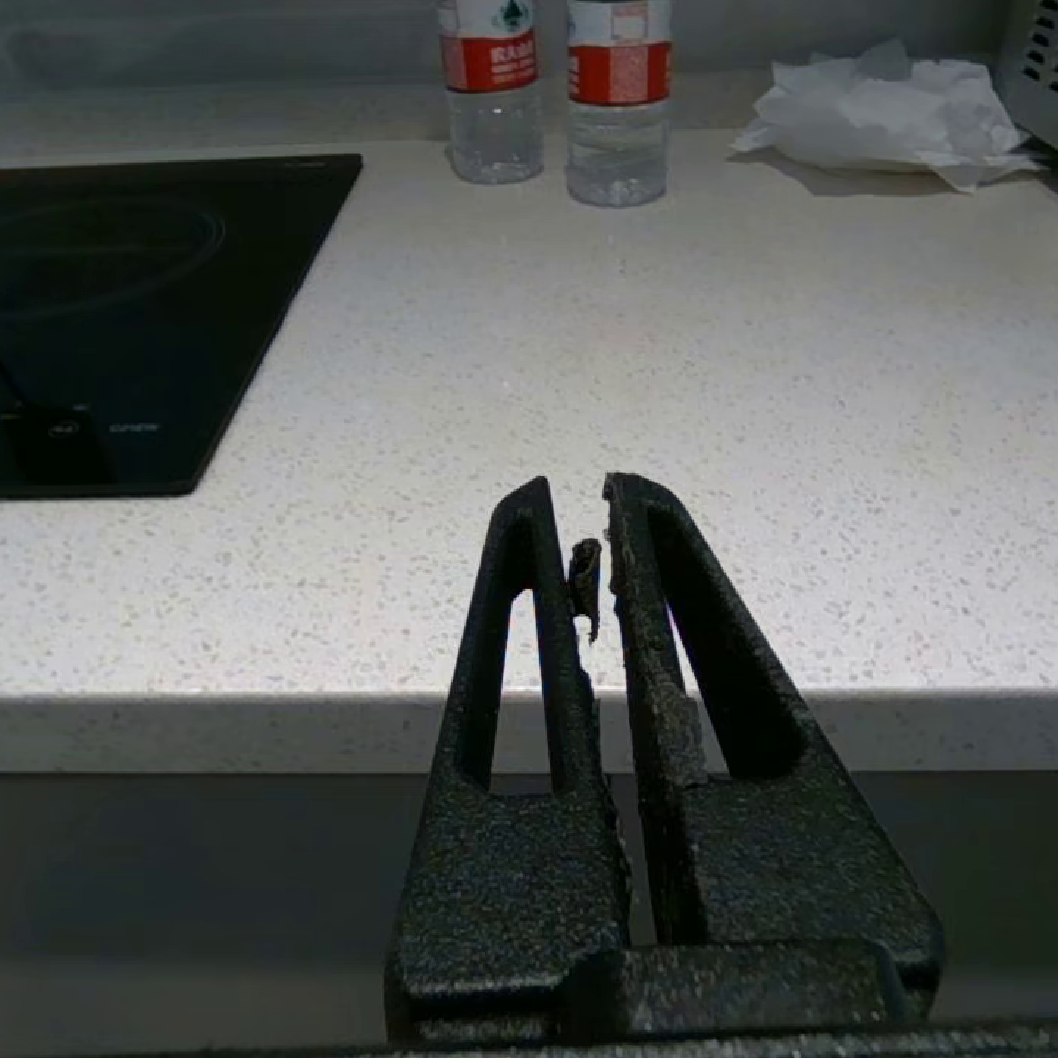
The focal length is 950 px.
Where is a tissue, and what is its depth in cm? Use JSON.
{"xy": [876, 112], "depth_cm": 59.8}
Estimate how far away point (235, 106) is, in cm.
71.8
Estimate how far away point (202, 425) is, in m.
0.40
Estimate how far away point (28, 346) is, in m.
0.46
